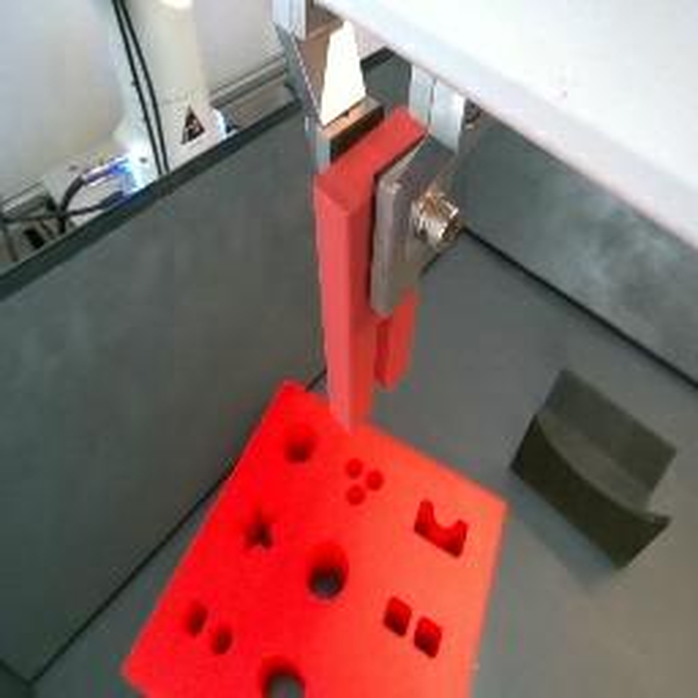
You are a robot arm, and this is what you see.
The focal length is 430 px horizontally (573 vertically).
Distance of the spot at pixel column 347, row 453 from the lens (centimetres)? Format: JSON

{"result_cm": 40.2}

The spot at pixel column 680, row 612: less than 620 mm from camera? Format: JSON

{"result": true}

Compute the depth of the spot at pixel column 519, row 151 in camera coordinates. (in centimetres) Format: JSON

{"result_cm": 60.8}

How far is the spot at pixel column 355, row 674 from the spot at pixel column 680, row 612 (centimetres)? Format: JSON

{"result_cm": 30.3}

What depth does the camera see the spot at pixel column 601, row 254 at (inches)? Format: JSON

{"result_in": 21.8}

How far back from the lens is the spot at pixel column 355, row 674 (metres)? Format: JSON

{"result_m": 0.311}

